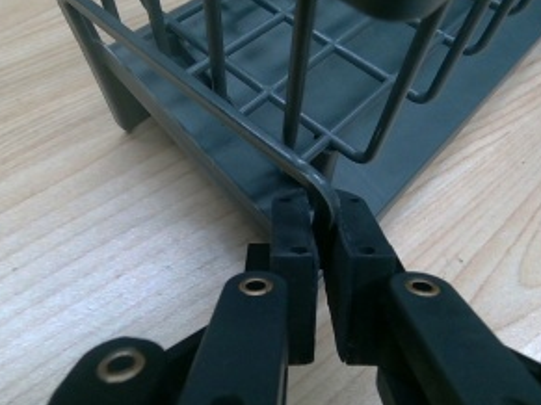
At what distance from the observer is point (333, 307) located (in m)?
0.09

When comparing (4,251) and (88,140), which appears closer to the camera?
(4,251)

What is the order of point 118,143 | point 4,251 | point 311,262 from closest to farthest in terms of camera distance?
point 311,262 → point 4,251 → point 118,143

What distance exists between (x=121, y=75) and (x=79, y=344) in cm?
7.8

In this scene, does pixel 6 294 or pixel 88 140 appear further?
pixel 88 140

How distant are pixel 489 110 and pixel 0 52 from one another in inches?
8.17

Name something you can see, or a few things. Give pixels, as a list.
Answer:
- wire rack (272,62)

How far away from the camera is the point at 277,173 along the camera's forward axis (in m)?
0.11

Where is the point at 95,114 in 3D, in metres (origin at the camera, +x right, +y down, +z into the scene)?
(-0.068, -0.034, 0.156)

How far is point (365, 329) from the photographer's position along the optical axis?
77mm

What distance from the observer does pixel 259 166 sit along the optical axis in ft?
0.35

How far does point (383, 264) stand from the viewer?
0.07 m

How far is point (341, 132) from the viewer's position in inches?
4.37

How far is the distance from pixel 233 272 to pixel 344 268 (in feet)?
0.20

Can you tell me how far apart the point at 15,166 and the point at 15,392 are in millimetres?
76

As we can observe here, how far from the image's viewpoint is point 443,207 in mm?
145

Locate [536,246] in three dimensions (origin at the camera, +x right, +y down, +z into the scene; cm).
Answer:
(9.3, 1.5, 13.8)

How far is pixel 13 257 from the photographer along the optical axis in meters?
0.13
